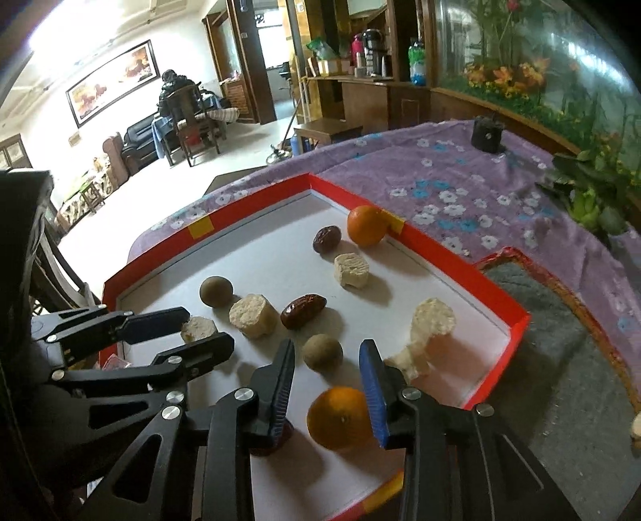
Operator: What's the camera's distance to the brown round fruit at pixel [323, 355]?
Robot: ~125 mm.
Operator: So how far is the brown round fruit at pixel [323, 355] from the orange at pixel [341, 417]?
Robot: ~36 mm.
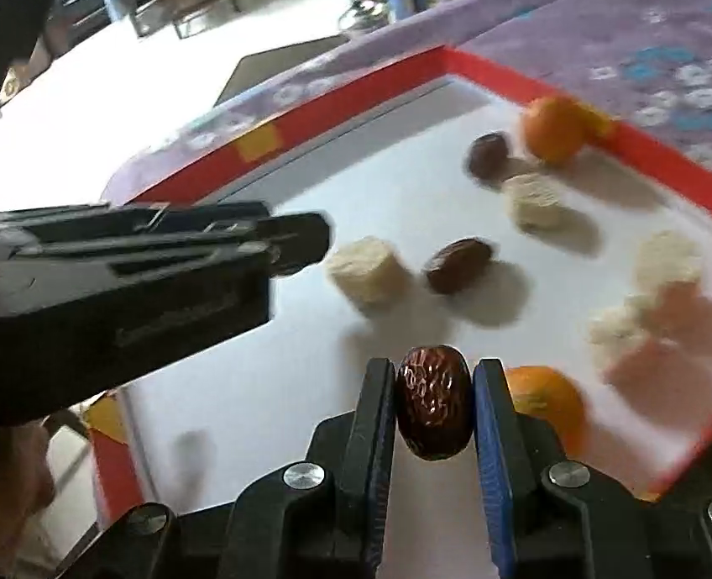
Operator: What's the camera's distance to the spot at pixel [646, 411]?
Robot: ~151 mm.
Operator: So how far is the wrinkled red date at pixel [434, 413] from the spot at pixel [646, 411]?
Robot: ~90 mm.
